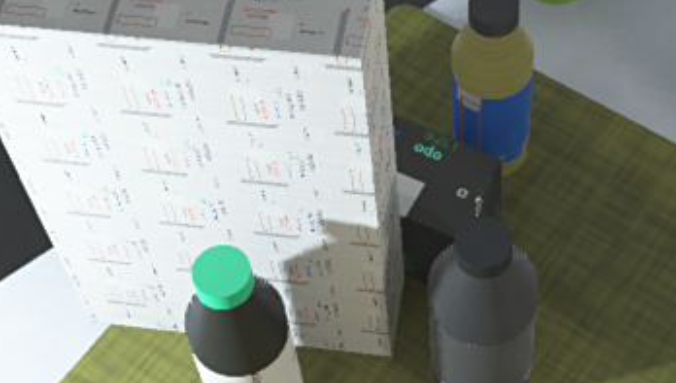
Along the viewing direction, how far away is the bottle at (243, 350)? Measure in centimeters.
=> 75.1
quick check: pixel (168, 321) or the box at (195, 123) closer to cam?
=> box at (195, 123)
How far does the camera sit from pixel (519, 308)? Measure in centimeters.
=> 76.6
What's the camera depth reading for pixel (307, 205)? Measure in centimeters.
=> 74.1
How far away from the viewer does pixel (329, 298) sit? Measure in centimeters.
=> 82.6
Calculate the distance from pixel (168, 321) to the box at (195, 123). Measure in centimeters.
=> 22.9
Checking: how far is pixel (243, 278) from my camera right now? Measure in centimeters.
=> 72.3
